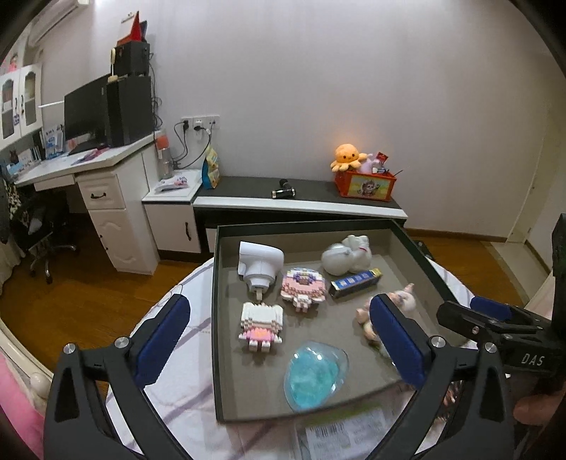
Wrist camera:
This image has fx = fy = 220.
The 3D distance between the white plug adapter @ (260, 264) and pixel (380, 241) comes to 0.215 metres.
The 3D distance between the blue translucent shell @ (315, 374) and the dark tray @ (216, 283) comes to 0.140 metres.
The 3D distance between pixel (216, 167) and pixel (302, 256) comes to 1.023 metres.
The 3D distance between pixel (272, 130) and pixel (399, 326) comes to 1.277 metres.
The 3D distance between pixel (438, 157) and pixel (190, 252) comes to 1.847 metres.
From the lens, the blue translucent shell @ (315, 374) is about 0.178 metres away.
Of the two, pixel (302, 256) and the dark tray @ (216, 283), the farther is pixel (302, 256).
